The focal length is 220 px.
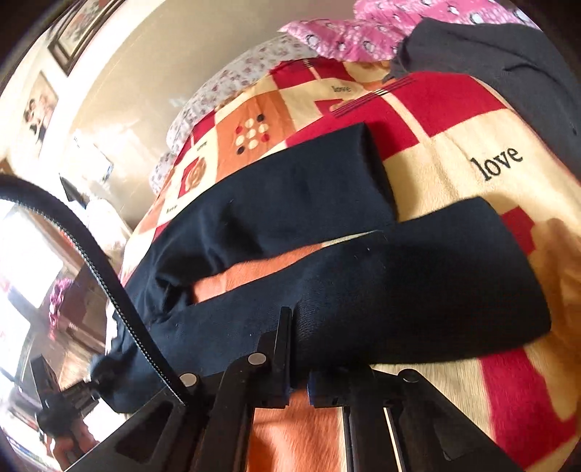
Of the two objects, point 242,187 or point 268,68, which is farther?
point 268,68

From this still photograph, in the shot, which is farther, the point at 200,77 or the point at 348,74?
the point at 200,77

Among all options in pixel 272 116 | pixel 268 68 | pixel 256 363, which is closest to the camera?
pixel 256 363

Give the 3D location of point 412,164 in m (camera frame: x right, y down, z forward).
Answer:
(0.107, -0.083, 0.166)

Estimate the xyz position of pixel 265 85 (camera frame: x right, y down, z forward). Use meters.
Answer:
(-0.090, -0.584, 0.591)

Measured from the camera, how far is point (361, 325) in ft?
0.312

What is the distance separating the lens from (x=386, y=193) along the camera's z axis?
0.157 meters

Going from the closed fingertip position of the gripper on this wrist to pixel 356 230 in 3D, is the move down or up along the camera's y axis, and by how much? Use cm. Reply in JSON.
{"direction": "up", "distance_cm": 5.8}

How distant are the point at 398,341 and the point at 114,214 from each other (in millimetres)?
1716

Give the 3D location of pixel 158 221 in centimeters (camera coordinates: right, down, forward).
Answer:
(-44.5, -12.1, 64.2)

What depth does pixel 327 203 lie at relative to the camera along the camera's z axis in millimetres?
190

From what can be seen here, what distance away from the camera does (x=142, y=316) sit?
0.951 feet

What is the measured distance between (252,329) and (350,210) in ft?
0.395

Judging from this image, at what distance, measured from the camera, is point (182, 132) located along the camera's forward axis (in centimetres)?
80.1

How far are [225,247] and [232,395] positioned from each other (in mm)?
194

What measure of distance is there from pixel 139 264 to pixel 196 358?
0.281 meters

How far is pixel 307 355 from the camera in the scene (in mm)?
91

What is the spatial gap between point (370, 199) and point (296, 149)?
104mm

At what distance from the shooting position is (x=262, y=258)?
226 mm

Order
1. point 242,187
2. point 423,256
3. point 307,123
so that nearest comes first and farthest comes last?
point 423,256
point 242,187
point 307,123

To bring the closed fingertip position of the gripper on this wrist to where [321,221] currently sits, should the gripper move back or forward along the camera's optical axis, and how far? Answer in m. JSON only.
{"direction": "forward", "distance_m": 0.063}

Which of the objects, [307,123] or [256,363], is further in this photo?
[307,123]

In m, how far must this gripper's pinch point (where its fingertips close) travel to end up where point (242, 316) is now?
0.053

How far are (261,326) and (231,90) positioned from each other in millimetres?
926

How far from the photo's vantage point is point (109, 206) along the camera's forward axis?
1134 millimetres

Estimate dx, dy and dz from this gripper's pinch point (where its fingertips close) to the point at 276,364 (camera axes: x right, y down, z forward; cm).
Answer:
(-0.7, 0.5, -4.8)

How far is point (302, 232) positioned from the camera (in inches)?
7.94
